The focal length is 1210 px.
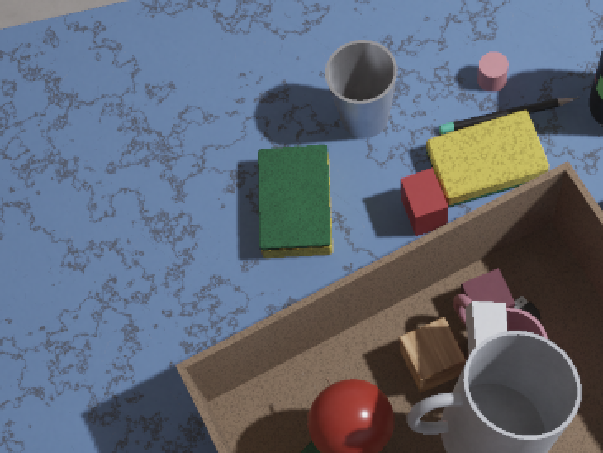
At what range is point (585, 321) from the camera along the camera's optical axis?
1.118 metres

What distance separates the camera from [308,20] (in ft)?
4.171

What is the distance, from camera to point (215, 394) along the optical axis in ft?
3.645

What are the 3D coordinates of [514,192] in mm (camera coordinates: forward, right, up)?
(1047, 183, 29)

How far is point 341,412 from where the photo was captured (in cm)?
99.6

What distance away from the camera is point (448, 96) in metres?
1.222

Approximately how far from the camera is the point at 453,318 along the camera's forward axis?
3.709 ft

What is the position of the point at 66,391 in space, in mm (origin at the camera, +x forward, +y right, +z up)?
(1140, -224, -157)

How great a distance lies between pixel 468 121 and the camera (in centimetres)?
119.9

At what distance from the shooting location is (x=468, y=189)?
115.5 centimetres

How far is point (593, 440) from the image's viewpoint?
107.6 cm

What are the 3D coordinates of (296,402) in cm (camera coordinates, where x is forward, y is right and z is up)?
(111.3, -0.5, -16.3)
